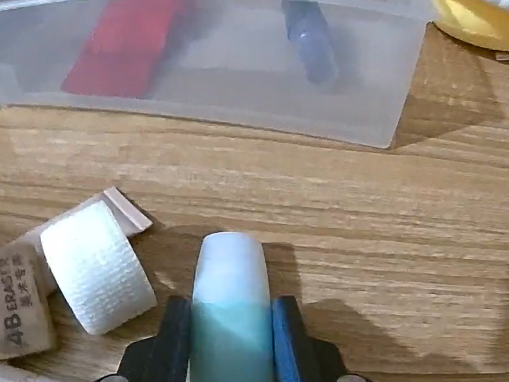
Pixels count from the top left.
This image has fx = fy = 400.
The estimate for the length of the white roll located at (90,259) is 4 centimeters.
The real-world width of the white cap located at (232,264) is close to 2 centimeters.
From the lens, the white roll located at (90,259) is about 11 centimeters away.
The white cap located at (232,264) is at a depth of 13 centimeters.
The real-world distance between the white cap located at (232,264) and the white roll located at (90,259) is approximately 4 centimeters.
